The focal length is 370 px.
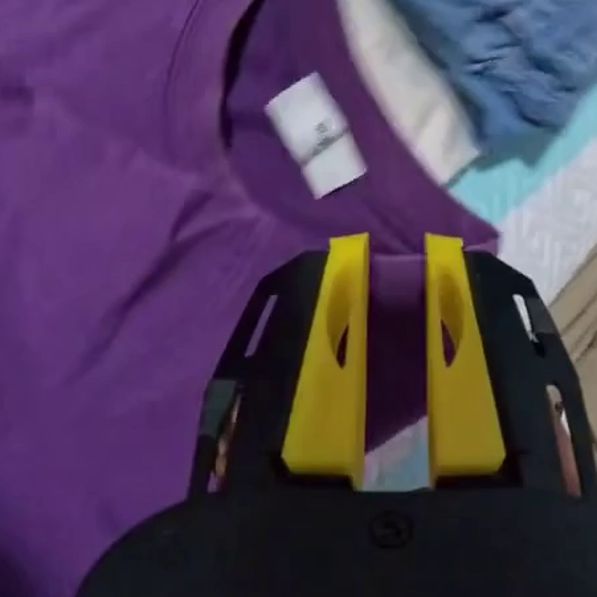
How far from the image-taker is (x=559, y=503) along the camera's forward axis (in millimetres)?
43

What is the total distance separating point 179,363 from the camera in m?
0.186

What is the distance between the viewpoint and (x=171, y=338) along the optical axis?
18.6 centimetres

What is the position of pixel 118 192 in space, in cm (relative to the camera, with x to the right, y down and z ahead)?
(-9.3, -4.9, 17.5)

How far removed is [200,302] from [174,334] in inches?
0.82

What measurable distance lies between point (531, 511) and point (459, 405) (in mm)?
26

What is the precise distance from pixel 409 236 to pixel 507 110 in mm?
93

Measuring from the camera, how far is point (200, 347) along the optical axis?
18.7cm

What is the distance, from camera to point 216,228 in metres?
0.184

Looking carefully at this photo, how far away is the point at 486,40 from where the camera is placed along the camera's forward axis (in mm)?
147

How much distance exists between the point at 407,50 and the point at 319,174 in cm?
8.4

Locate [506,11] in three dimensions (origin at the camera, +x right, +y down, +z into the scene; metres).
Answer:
(0.103, -0.153, 0.136)

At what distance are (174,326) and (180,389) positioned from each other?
3.2 centimetres

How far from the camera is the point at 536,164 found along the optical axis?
210 mm

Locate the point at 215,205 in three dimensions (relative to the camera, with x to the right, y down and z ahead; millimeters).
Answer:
(-43, -45, 182)

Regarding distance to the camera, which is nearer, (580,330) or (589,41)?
(589,41)

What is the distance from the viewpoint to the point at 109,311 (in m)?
0.178

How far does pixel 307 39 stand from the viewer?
16.2cm

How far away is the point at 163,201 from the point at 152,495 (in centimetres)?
15.6

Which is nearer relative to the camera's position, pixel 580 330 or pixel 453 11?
pixel 453 11
